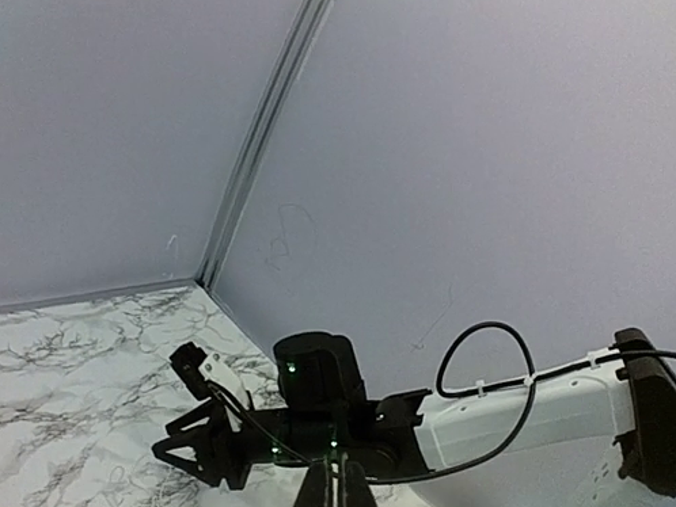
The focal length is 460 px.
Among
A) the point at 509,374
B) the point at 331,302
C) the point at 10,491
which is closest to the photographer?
the point at 10,491

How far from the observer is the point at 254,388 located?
2.320 feet

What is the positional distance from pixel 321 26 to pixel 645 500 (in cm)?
80.9

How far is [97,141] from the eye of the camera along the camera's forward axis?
0.595 metres

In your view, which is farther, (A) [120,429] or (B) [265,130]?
(B) [265,130]

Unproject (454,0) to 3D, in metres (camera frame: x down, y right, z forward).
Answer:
(-0.377, 0.175, 0.600)

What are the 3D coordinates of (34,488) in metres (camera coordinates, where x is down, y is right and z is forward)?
(0.265, -0.337, 0.388)

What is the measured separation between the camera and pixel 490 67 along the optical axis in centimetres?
58.4

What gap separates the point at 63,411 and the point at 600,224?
0.733 metres

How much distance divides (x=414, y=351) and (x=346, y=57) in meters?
0.490

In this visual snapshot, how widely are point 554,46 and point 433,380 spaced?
0.515 m

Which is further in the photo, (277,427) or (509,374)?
(509,374)

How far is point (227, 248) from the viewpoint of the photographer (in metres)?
0.914

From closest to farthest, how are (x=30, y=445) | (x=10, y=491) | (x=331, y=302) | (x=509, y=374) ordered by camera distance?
1. (x=10, y=491)
2. (x=30, y=445)
3. (x=509, y=374)
4. (x=331, y=302)

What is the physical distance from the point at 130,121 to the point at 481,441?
62.0cm

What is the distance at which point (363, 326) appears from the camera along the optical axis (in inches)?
29.19

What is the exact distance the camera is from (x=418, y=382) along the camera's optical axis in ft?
2.265

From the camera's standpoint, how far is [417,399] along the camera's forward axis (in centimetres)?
39.9

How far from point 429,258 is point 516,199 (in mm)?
156

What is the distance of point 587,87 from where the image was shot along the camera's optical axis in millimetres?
511

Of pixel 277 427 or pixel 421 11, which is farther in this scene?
pixel 421 11

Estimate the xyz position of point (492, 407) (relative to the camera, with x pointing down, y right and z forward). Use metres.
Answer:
(0.121, 0.121, 0.334)

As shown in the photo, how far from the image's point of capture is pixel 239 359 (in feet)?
2.476
